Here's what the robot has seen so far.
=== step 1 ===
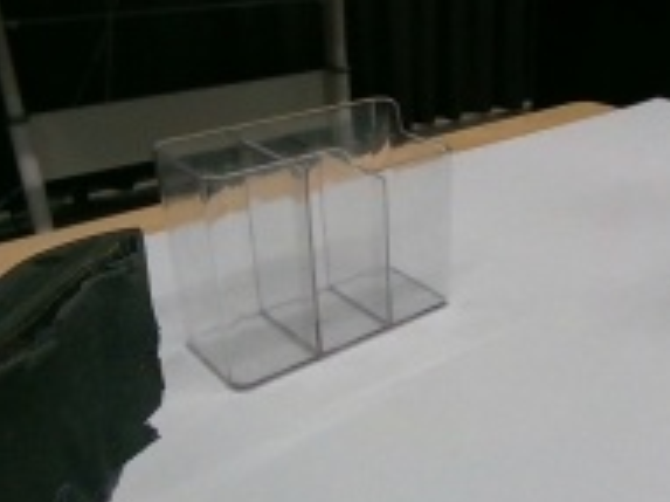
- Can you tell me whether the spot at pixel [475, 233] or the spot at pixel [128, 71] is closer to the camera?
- the spot at pixel [475, 233]
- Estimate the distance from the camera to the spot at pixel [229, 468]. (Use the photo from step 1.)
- 306 mm
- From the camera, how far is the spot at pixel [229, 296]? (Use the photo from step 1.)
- 336 mm
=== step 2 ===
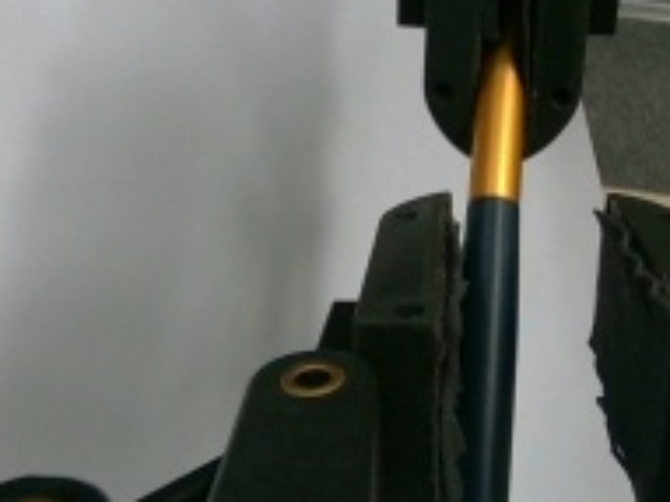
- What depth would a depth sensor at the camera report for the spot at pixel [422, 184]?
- 263 mm
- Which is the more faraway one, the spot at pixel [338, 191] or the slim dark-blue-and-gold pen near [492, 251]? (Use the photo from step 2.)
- the spot at pixel [338, 191]
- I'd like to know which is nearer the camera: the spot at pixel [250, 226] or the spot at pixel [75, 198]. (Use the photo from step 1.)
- the spot at pixel [250, 226]
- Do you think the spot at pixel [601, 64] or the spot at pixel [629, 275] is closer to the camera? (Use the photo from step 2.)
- the spot at pixel [629, 275]
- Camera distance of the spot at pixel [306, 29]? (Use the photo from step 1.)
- 2220 mm
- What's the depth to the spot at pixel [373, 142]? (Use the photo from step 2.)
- 273 mm
